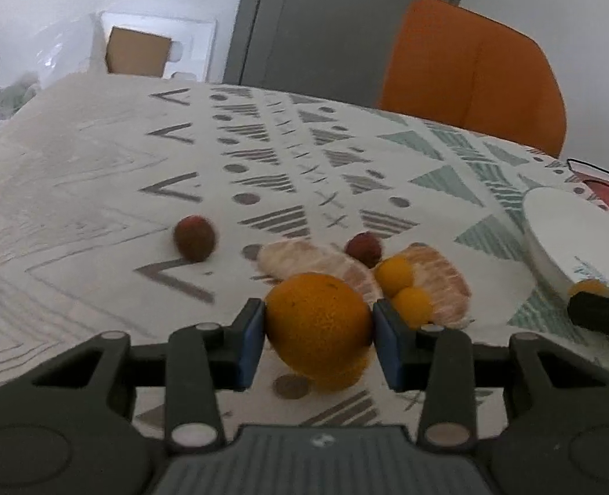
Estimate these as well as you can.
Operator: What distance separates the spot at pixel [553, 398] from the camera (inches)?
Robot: 2.6
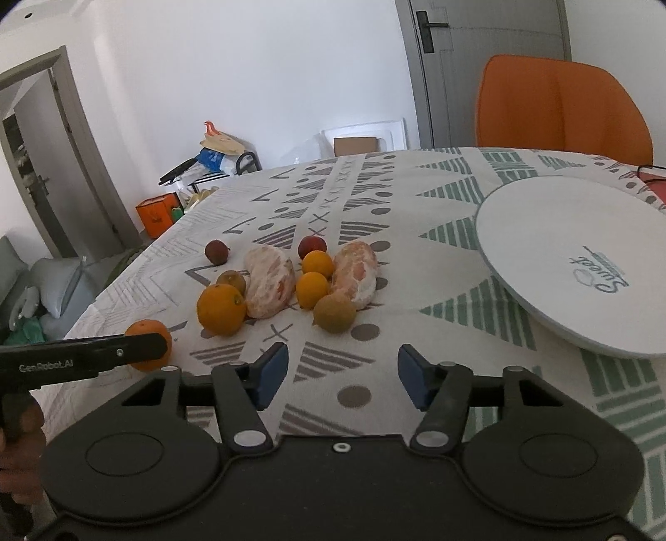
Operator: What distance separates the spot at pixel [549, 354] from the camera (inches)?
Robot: 5.9
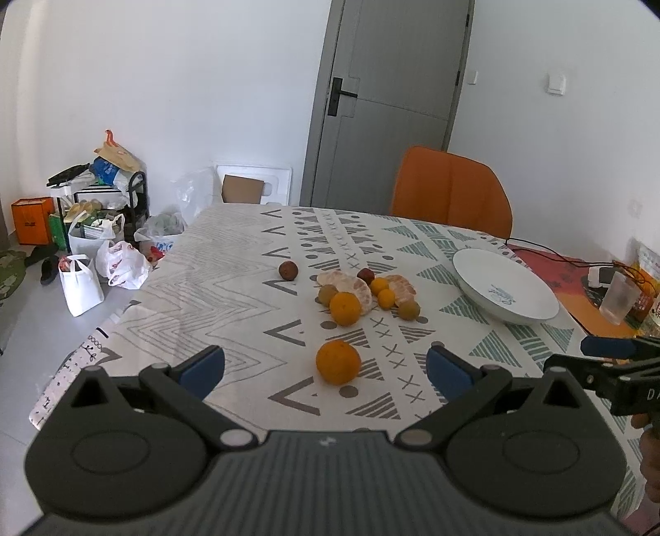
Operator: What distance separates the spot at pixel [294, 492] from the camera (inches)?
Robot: 1.7
